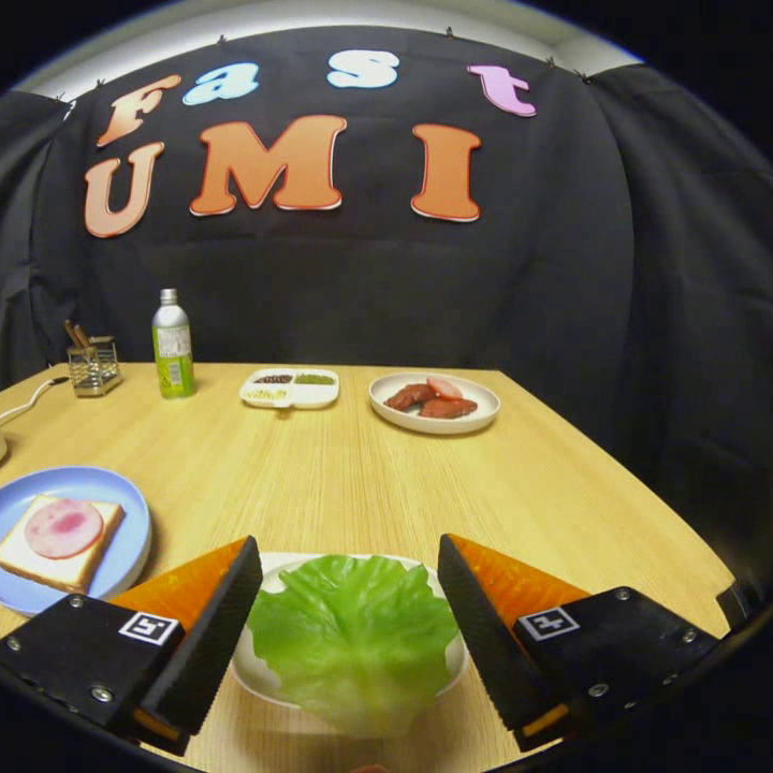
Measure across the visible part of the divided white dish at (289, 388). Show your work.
Actual size ≈ 16.6 cm
Edge pixels: (241, 388), (339, 388)
Size in pixels = 339 − 241 = 98 px
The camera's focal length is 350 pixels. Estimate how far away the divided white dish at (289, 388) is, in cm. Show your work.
Depth = focal length × actual size ÷ size in pixels = 350 × 16.6 ÷ 98 = 59.3 cm
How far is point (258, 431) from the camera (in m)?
0.46
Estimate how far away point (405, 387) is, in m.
0.56
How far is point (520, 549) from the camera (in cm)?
24.2
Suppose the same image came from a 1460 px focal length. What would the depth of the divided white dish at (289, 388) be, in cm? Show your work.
Depth = focal length × actual size ÷ size in pixels = 1460 × 16.6 ÷ 98 = 247.3 cm
